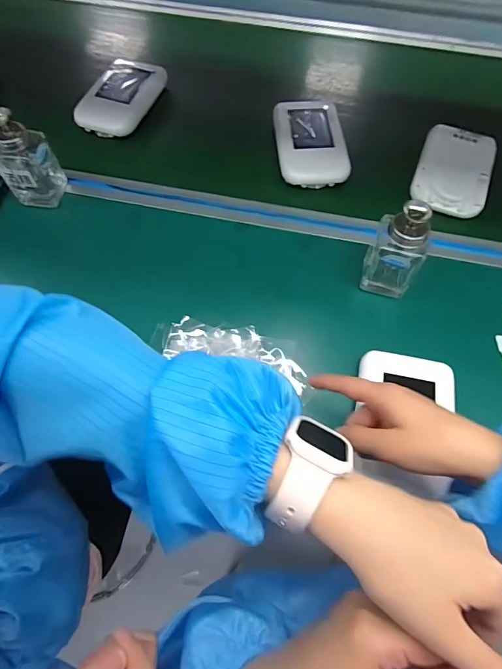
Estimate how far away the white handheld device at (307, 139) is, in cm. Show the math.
Edges: (312, 101), (312, 189)
True span ≈ 12.8 cm
Span in pixels = 189 - 101 = 88 px
Focal length ≈ 400 px
Distance from the camera = focal length * true span / span in pixels = 400 * 12.8 / 88 = 58.2 cm
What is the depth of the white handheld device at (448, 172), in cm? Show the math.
Edges: (465, 130), (442, 214)
True span ≈ 12.1 cm
Span in pixels = sqrt((465 - 442)^2 + (214 - 130)^2) = 87 px
Distance from the camera = focal length * true span / span in pixels = 400 * 12.1 / 87 = 55.6 cm
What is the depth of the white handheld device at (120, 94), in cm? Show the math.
Edges: (150, 64), (97, 136)
True span ≈ 14.0 cm
Span in pixels = sqrt((150 - 97)^2 + (136 - 64)^2) = 89 px
Distance from the camera = focal length * true span / span in pixels = 400 * 14.0 / 89 = 62.9 cm
